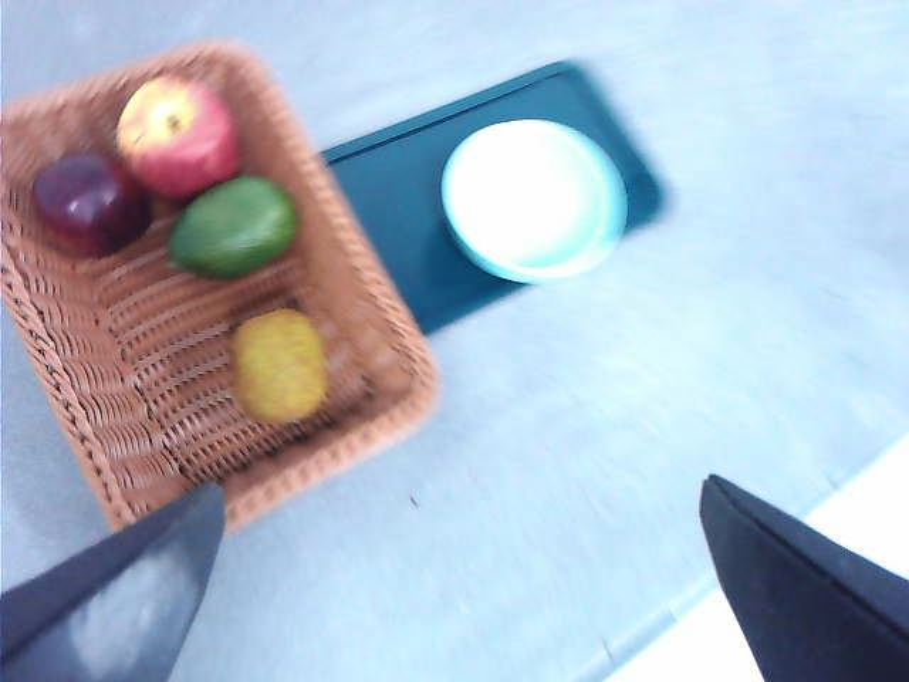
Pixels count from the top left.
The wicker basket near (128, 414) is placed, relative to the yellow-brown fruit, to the left in this shot.
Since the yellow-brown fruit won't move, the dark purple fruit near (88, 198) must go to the right in the image to meet it.
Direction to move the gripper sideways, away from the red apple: right.
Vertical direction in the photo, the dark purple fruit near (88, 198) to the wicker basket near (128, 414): down.
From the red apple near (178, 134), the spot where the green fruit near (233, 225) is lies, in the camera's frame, 3 cm right, 5 cm down and 1 cm forward.
